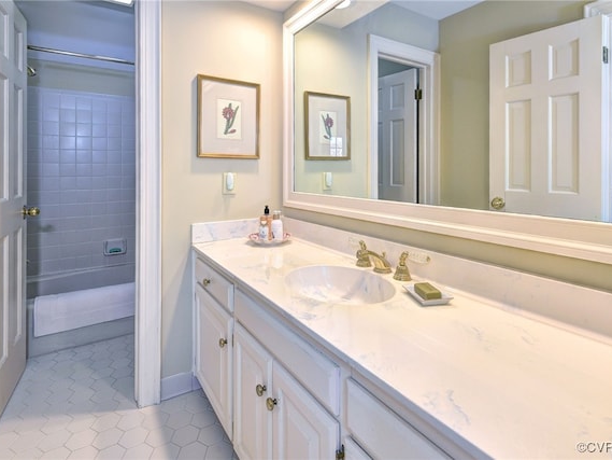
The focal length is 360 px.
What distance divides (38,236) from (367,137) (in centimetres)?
270

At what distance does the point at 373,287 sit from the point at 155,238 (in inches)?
42.7

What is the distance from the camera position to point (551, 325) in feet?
2.84

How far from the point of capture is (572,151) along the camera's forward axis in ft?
2.95

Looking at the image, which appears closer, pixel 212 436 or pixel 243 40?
pixel 212 436

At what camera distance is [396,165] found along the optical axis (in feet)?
4.72

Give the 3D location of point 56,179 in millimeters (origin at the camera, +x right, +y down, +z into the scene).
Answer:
(-1972, -399, 2833)

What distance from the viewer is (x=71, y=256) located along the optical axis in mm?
2945

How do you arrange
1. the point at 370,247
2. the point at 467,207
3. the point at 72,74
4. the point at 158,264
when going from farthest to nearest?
1. the point at 72,74
2. the point at 158,264
3. the point at 370,247
4. the point at 467,207

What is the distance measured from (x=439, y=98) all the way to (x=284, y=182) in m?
1.01

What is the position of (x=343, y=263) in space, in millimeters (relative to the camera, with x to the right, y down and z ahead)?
(150, 133, 1456)

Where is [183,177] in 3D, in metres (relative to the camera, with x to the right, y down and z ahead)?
(-0.61, -0.26, 1.81)

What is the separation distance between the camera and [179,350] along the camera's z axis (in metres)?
1.88

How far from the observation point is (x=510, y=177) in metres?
1.03

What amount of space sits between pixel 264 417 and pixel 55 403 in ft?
4.48

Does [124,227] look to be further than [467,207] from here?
Yes

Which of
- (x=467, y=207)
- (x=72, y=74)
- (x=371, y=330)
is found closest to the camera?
(x=371, y=330)

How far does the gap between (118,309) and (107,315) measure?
0.08 m

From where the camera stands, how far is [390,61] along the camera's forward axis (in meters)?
1.44

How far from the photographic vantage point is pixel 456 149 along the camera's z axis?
1192 millimetres

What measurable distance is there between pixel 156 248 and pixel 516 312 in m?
1.51

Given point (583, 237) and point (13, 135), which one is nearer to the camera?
point (583, 237)

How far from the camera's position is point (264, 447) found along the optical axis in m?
1.11
